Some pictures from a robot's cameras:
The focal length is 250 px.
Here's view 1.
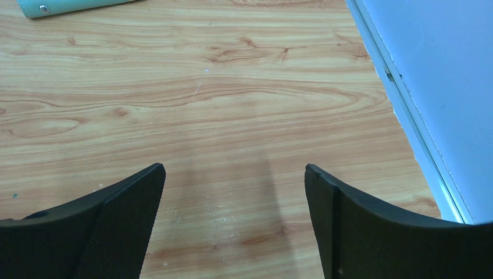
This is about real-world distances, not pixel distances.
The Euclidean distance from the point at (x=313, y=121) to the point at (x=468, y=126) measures 187 millimeters.
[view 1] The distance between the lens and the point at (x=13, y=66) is 198 millimeters.
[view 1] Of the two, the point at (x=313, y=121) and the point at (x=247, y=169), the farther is the point at (x=313, y=121).
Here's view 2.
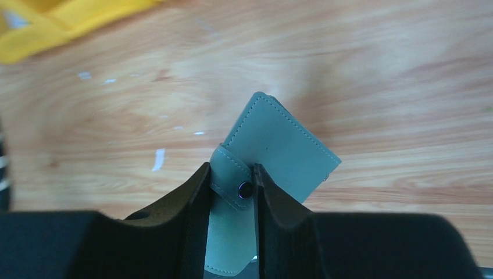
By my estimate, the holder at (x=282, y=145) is 145 millimeters from the camera.
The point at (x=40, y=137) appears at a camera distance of 375 millimeters.
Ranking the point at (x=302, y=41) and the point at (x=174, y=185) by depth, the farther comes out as the point at (x=174, y=185).
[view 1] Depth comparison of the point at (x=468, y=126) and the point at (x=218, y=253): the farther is the point at (x=468, y=126).
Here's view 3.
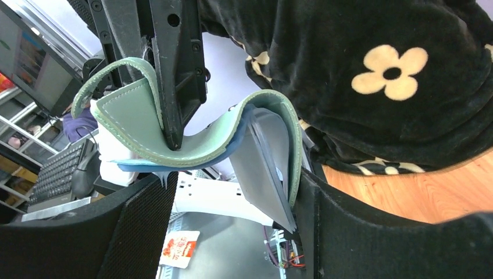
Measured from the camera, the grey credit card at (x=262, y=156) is 122 millimeters away.
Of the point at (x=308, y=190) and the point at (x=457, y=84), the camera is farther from the point at (x=457, y=84).
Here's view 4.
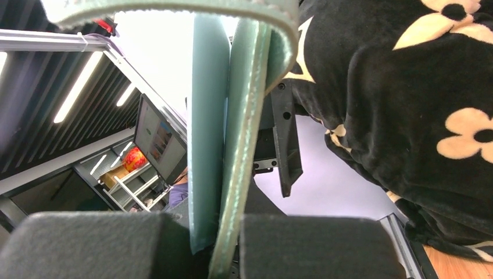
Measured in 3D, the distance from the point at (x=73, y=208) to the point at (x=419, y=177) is 5179 millimeters.
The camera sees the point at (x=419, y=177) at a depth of 444 millimeters.
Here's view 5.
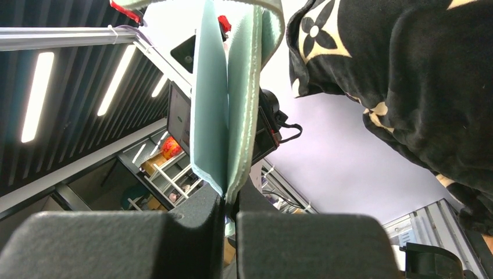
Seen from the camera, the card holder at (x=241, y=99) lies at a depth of 105 millimeters.
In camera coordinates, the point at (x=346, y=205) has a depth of 720 millimeters.
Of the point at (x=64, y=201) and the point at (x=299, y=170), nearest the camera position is the point at (x=299, y=170).
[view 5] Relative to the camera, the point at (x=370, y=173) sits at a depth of 657 millimeters.
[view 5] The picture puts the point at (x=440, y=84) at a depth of 356 millimeters.
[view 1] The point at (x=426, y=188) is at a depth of 227 millimeters.
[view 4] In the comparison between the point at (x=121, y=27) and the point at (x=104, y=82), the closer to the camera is the point at (x=121, y=27).
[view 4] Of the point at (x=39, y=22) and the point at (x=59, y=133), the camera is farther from the point at (x=59, y=133).
